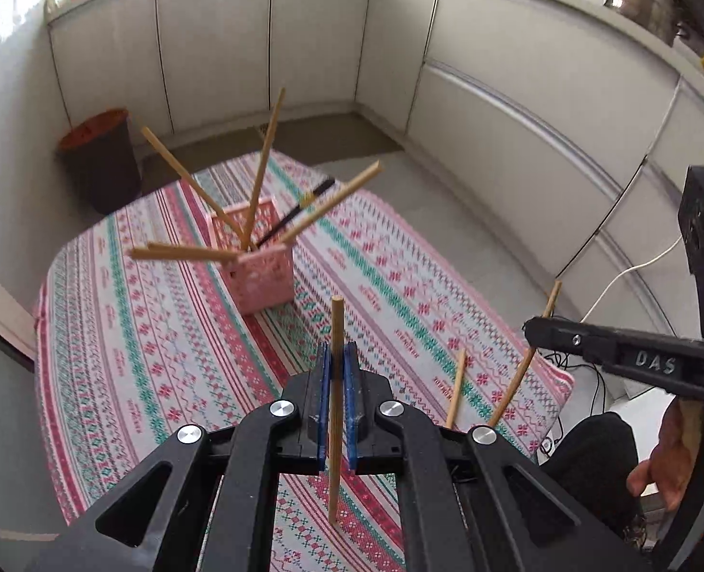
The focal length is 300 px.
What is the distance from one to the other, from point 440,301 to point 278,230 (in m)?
0.221

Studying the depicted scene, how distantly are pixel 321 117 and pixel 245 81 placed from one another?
1.343ft

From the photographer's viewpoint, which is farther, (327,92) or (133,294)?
(327,92)

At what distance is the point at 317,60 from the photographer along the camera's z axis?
36.82 inches

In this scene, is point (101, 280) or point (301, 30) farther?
point (301, 30)

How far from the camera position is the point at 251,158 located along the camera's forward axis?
48.7cm

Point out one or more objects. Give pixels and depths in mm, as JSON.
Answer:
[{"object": "basket", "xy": [257, 277], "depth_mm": 275}]

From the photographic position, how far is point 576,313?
0.628 metres

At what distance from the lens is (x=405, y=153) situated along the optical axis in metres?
1.084

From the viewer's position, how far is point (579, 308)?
616 millimetres

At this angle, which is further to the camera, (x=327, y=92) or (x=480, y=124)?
(x=327, y=92)

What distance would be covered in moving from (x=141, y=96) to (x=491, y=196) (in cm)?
122.5

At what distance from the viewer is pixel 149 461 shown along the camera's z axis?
0.051 meters

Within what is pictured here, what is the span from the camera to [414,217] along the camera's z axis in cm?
86.2

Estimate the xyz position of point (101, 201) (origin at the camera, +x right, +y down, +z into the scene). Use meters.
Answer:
(-0.810, -0.271, 0.674)

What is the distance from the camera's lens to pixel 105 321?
284mm

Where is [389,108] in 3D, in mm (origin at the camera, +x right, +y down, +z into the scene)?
(154, -693, 1012)

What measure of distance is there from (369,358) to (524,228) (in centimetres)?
65.6
